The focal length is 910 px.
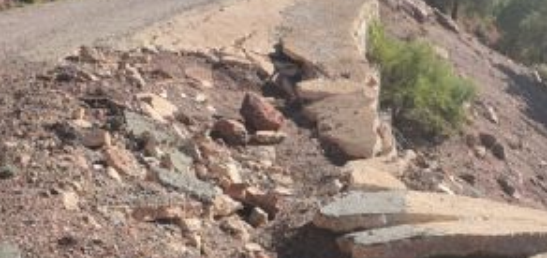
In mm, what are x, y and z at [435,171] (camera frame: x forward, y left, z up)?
(12319, -2212, -575)

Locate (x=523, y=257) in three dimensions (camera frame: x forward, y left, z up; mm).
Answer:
(7687, -2151, -1105)

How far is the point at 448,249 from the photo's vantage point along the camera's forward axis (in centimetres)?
760

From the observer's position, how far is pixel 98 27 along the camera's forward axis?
45.0 ft

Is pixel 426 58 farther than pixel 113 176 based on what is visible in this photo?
Yes

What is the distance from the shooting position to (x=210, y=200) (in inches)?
325

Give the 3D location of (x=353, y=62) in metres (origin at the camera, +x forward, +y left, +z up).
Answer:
(13.63, -1.19, 1.00)

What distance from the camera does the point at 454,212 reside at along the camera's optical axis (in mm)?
8537

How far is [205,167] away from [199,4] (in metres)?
7.64

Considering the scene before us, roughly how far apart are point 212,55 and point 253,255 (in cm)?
582

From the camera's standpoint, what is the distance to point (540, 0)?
106ft

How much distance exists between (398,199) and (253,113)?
2.95 metres

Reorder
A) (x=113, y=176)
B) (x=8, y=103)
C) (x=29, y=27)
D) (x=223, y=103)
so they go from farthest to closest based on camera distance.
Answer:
(x=29, y=27), (x=223, y=103), (x=8, y=103), (x=113, y=176)

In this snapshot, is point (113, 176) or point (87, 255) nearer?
point (87, 255)

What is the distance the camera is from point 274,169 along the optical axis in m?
9.98

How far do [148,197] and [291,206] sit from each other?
156cm

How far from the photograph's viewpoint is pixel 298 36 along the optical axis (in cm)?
1485

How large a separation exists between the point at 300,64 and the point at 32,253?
24.6ft

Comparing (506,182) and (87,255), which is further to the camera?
(506,182)

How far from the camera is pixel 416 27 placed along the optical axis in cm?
2166

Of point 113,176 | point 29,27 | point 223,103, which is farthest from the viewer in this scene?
point 29,27

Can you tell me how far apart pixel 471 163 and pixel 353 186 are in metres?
4.84

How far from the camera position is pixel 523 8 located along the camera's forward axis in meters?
32.9
